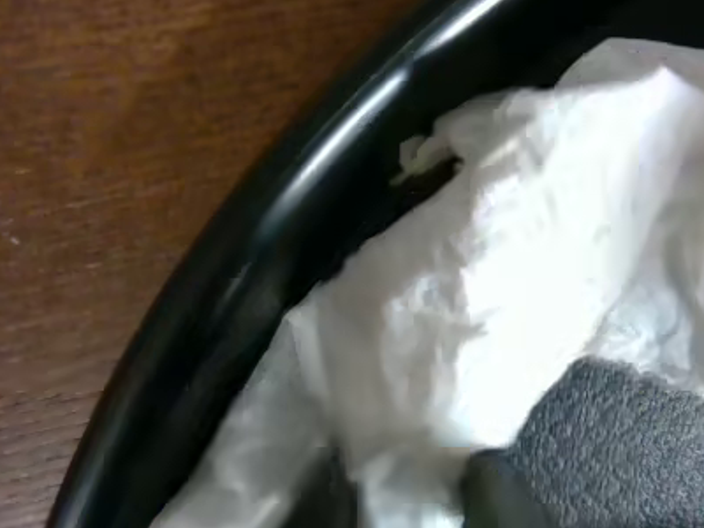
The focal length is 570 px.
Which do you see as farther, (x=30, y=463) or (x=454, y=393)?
(x=30, y=463)

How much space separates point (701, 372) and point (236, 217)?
79 mm

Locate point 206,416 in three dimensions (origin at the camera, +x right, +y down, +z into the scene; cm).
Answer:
(-2.2, 2.4, 9.2)

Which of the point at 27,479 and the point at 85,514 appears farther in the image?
the point at 27,479

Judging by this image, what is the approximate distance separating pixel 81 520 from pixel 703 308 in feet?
0.32

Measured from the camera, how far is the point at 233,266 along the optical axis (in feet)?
0.26

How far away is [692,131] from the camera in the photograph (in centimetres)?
8.0

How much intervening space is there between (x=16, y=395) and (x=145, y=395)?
4.1cm

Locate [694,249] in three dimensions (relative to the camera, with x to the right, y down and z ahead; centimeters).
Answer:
(5.3, -0.2, 8.4)

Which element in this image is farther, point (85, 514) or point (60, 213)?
point (60, 213)

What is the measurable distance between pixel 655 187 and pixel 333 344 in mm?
54

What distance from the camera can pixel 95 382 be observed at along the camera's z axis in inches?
4.19

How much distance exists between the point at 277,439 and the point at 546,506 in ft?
0.17

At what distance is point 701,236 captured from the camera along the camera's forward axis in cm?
8.3

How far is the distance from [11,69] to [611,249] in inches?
3.99

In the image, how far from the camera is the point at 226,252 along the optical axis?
77mm

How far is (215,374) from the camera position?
8.8 centimetres

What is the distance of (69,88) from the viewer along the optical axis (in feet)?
0.33

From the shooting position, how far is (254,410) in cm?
9.3

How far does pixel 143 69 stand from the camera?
0.327ft

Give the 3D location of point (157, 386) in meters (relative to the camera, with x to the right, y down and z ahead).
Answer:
(-0.026, 0.017, 0.081)
